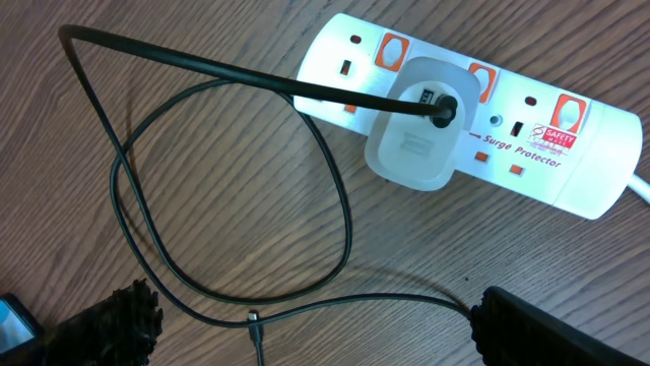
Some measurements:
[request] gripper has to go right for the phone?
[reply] no
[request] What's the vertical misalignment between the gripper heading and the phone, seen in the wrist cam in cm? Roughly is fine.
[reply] 20 down
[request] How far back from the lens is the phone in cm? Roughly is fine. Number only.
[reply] 33
